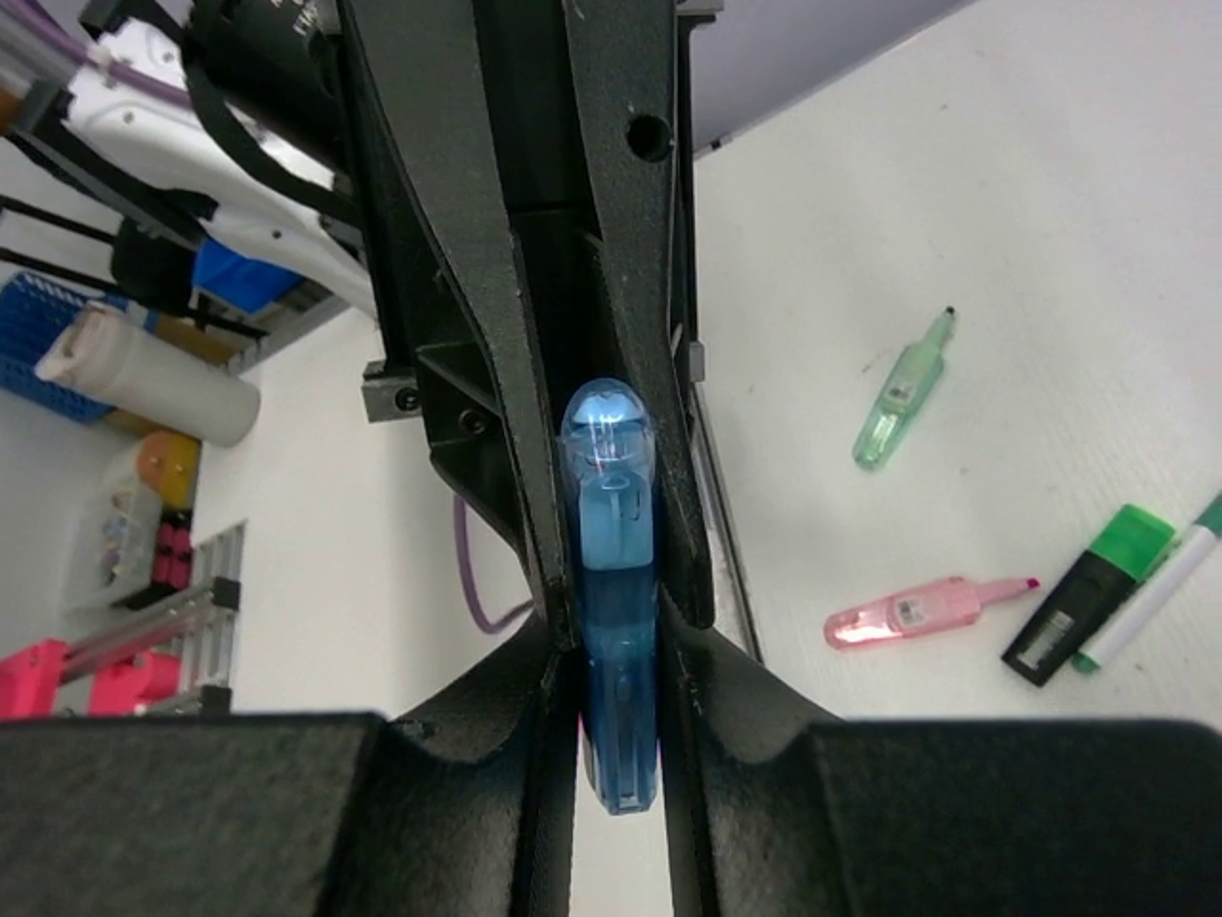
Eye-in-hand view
Q: If a claw at its widest opening fit the pink marker seen at (948, 602) with no room to spare, could it pick up the translucent blue marker seen at (608, 428)?
A: Yes.
Q: If the aim is to nudge the green marker seen at (919, 367) so it ends up further from the translucent blue marker seen at (608, 428), should the gripper contact the green marker seen at (919, 367) on its right or left side from the camera's perspective?
A: Left.
Q: Would pushing the green marker seen at (919, 367) away from the translucent blue marker seen at (608, 428) send it rightward in this image?
A: Yes.
Q: If both sat the same distance from one lamp, which of the translucent blue marker seen at (608, 428) or the pink marker seen at (948, 602) would cast the smaller shadow?
A: The translucent blue marker.
Q: With only the camera's flash as light, would the translucent blue marker seen at (608, 428) receive more flash light than the pink marker seen at (948, 602)?
A: Yes.
